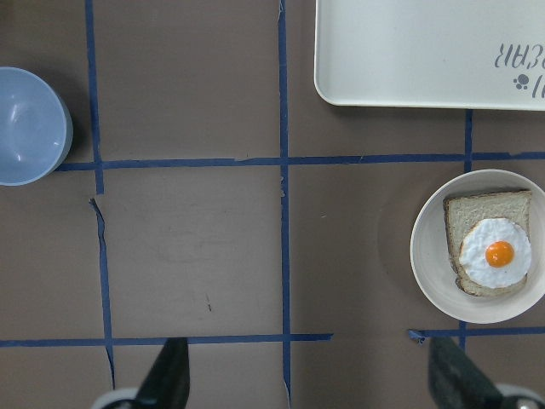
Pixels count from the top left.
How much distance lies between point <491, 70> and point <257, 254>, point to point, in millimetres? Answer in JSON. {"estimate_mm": 386}
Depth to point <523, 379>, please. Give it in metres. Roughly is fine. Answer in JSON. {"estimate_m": 0.55}
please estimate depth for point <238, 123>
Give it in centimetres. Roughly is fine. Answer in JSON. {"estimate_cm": 51}
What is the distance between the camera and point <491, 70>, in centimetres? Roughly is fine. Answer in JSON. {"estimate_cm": 50}
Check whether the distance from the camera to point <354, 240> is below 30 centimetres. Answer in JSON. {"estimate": false}
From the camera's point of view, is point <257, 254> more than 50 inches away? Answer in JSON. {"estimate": false}
